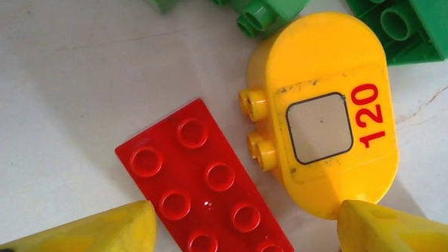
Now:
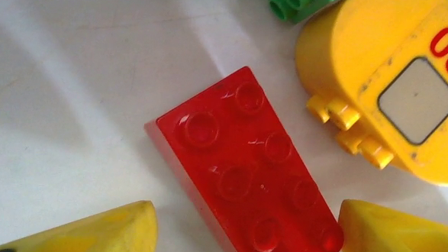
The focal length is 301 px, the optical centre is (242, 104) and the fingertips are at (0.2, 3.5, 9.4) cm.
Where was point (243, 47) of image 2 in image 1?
[212, 61]
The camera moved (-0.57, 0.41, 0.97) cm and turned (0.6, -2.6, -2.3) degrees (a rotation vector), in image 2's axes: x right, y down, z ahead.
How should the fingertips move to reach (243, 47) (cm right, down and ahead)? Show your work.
Same point in image 1: (212, 61)
Lens distortion: small
With the camera's turn undone = (212, 61) rotated by (-0.6, 2.6, 2.3) degrees = (227, 63)
Parallax in x = 227 − 243 = -16 px
Pixels from centre = 227 − 242 = -15 px
Depth = (focal length × move right − pixels from centre × move ahead) ÷ parallax = (301 × (-0.57) − (-15) × 0.97) ÷ (-16) = (-171.57 − (-14.55)) ÷ (-16) = -157.02 ÷ (-16) = 9.8 cm
Right of the camera = (x − centre x) × depth ÷ focal length = (243 − 242) × 9.8 ÷ 301 = 0.0 cm
Down from the camera = (y − centre y) × depth ÷ focal length = (47 − 104) × 9.8 ÷ 301 = -1.9 cm
Offset = (right, down, depth) − fingertips = (0.0, -1.9, 9.8) − (0.2, 3.5, 9.4) = (-0.2, -5.4, 0.4) cm
Between the fingers? no
